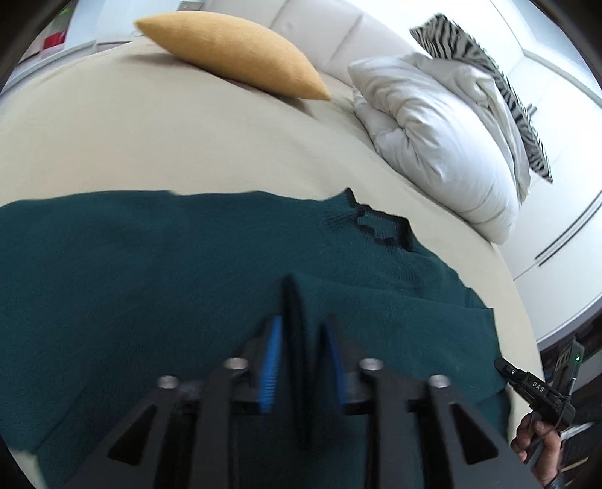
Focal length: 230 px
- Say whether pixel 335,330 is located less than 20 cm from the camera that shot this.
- yes
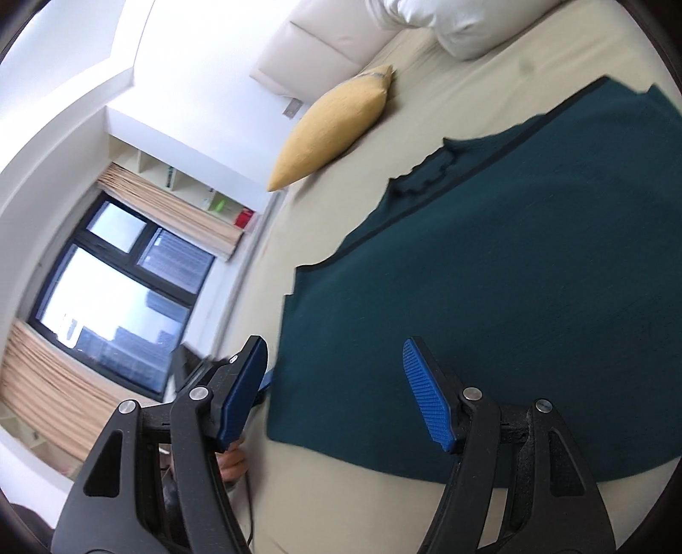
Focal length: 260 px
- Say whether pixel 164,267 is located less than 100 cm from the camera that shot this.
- no
